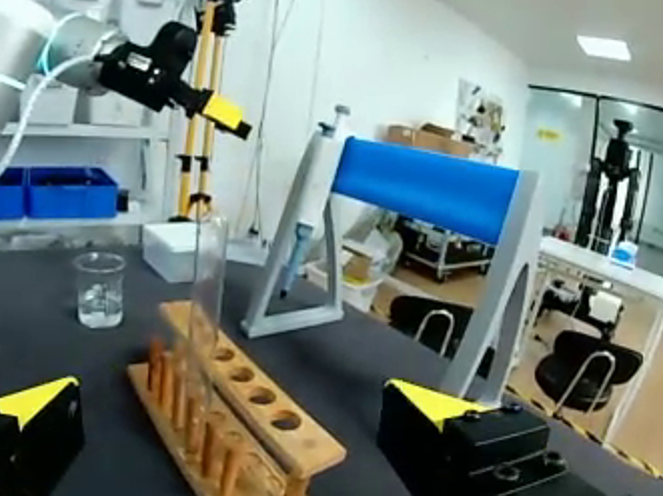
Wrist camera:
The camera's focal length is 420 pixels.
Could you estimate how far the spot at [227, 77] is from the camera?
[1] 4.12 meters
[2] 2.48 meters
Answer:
[2]
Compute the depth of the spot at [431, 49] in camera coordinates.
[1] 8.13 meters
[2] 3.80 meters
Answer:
[2]
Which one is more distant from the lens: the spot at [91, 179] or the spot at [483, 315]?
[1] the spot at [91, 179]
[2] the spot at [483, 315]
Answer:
[1]
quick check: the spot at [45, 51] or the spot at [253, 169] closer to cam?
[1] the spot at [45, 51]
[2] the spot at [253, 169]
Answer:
[1]
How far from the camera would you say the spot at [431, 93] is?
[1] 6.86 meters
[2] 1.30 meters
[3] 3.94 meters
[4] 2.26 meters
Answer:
[3]
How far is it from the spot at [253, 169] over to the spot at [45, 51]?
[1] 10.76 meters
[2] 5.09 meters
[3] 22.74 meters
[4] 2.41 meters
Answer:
[4]
